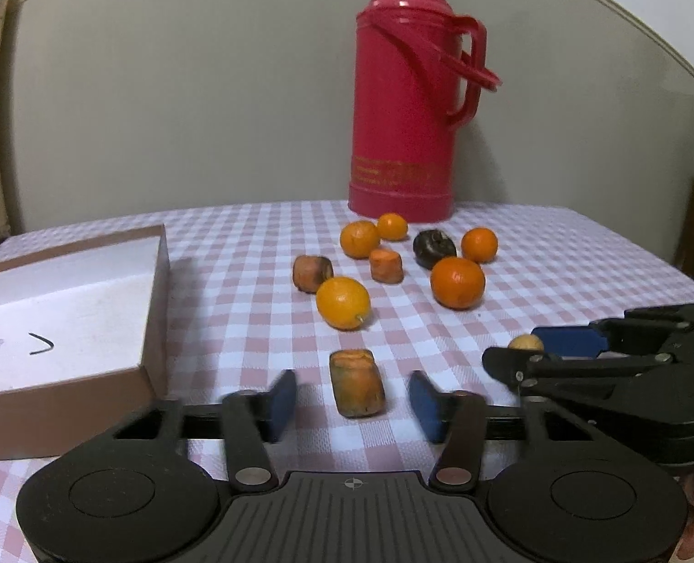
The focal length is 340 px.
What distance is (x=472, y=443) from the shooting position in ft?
0.235

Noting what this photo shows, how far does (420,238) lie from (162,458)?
279 millimetres

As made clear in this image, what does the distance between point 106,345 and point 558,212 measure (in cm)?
71.0

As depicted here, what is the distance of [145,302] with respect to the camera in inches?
9.44

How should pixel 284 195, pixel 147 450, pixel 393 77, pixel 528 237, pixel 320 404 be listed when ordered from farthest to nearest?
pixel 284 195 → pixel 528 237 → pixel 393 77 → pixel 320 404 → pixel 147 450

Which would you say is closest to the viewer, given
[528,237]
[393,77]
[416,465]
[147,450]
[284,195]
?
[147,450]

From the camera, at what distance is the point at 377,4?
1.066ft

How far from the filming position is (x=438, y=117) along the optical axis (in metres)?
0.376

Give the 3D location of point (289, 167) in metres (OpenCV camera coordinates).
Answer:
(-0.094, -0.186, 0.531)

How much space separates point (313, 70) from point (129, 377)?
510 millimetres

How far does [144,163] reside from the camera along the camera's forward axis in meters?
0.482

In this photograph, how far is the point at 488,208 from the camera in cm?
52.7

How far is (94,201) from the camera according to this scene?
0.491m

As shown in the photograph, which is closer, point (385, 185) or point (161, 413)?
point (161, 413)

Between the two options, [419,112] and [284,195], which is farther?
[284,195]

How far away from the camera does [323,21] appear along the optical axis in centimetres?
42.4

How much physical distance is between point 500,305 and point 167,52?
0.592 m

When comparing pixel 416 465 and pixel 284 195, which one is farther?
pixel 284 195

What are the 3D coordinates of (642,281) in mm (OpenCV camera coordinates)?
(364, -4, 305)

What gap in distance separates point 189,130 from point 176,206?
0.432 feet

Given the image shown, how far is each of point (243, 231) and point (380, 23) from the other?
306 mm

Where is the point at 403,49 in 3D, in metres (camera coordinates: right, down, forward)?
(0.064, -0.274, 0.329)

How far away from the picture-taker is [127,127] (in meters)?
0.447
